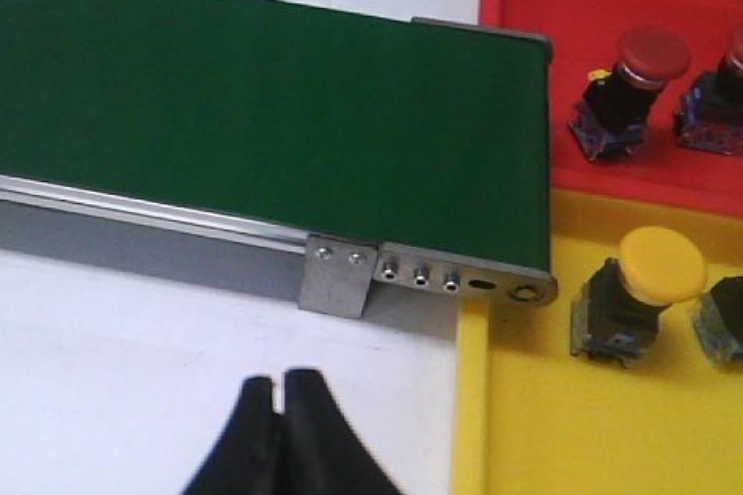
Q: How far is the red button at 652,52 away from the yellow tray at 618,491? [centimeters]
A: 22.3cm
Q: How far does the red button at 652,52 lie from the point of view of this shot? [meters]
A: 0.411m
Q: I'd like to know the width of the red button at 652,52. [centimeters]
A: 3.5cm
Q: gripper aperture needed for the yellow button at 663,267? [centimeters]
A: 3.6cm
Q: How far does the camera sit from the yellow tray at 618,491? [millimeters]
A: 356mm
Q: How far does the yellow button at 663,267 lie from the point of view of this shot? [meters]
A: 0.336m
